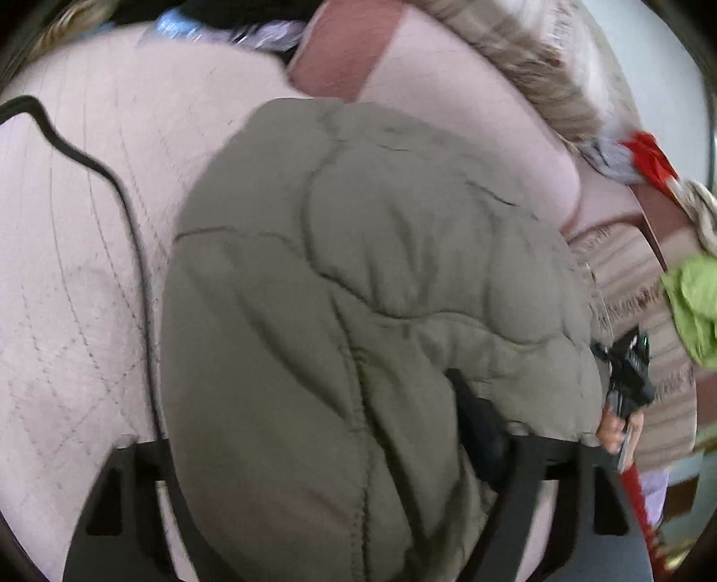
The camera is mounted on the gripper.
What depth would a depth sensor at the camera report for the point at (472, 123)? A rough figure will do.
Around 35 cm.
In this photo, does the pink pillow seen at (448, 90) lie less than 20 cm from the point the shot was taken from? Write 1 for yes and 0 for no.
0
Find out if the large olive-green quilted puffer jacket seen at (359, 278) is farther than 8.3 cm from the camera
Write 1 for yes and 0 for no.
1
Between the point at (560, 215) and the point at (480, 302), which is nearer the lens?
The point at (480, 302).
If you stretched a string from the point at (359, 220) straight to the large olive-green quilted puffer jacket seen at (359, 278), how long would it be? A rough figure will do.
Around 3 cm.
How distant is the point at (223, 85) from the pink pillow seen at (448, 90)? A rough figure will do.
Around 31 cm.
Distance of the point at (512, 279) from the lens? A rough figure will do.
Around 13 cm.
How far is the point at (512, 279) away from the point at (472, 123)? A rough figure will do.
Around 37 cm.
